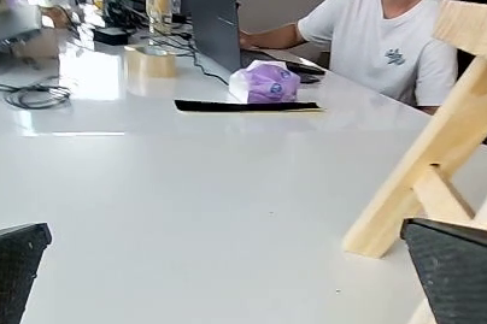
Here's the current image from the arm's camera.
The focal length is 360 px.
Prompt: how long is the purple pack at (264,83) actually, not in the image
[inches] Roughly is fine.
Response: It's 6 inches long.

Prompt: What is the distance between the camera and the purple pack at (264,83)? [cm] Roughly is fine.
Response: I'd say 72 centimetres.

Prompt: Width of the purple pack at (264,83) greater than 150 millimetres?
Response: no

